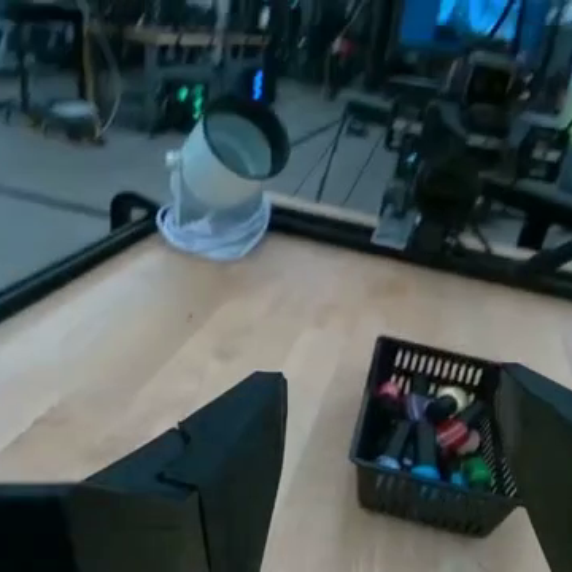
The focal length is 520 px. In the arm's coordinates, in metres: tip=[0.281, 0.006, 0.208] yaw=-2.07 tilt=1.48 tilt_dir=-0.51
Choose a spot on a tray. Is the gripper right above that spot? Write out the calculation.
Tray: pixel (421, 501)
Spot straight below the gripper: below the image
Offset right in the image ≈ 0.072 m
Offset up in the image ≈ 0.148 m
Image right, in the arm's axes = (cos(yaw), sin(yaw)) = (cos(-2.07), sin(-2.07)) = (-0.479, -0.878)
Image up, in the arm's axes = (-sin(yaw), cos(yaw)) = (0.878, -0.479)
Move = offset right × image right + offset up × image up = 0.072 × (-0.479, -0.878) + 0.148 × (0.878, -0.479) = (0.095, -0.134) m
Target = tip + move = (0.281, 0.006) + (0.095, -0.134) = (0.376, -0.128) m
Length of the move = √(0.095² + (-0.134)²) = 0.164 m
Lined up (within 0.02 m)? 0.164 ≥ 0.02, so no
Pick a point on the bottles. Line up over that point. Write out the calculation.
Bottles: pixel (432, 428)
Spot straight below the gripper: below the image
Offset right in the image ≈ 0.086 m
Offset up in the image ≈ 0.211 m
Image right, in the arm's axes = (cos(yaw), sin(yaw)) = (cos(-2.07), sin(-2.07)) = (-0.479, -0.878)
Image up, in the arm's axes = (-sin(yaw), cos(yaw)) = (0.878, -0.479)
Move = offset right × image right + offset up × image up = 0.086 × (-0.479, -0.878) + 0.211 × (0.878, -0.479) = (0.144, -0.177) m
Target = tip + move = (0.281, 0.006) + (0.144, -0.177) = (0.425, -0.171) m
Length of the move = √(0.144² + (-0.177)²) = 0.228 m
Lined up before moving (within 0.02 m)? 0.228 ≥ 0.02, so no
